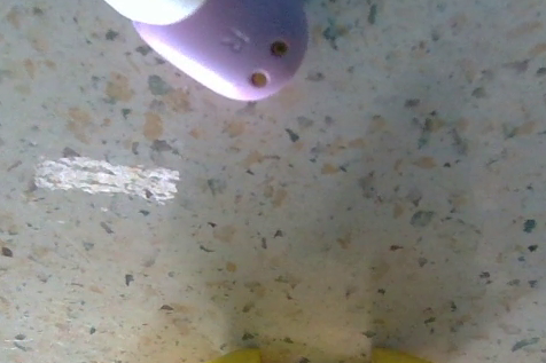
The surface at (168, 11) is 0.02 m above the floor.
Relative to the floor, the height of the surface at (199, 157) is 0.00 m.
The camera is 0.06 m above the floor.
